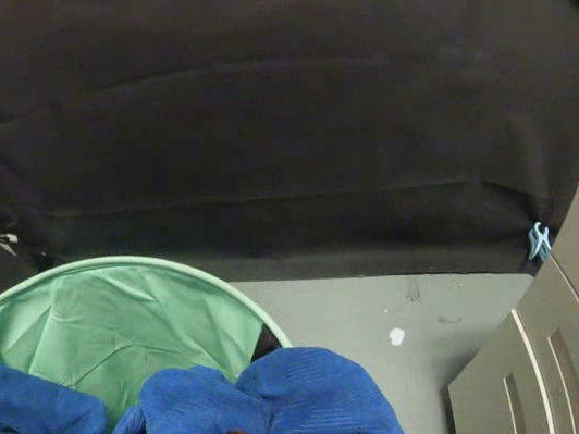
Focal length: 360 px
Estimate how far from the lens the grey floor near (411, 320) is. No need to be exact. Close to 1005mm.
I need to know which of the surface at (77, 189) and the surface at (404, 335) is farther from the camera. It would be the surface at (404, 335).
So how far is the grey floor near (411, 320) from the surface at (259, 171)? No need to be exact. Looks like 679mm.
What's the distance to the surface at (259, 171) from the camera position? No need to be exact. Close to 816mm.
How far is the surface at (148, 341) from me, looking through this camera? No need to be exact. 433mm or so.
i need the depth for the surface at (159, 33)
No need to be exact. Somewhere near 563mm.
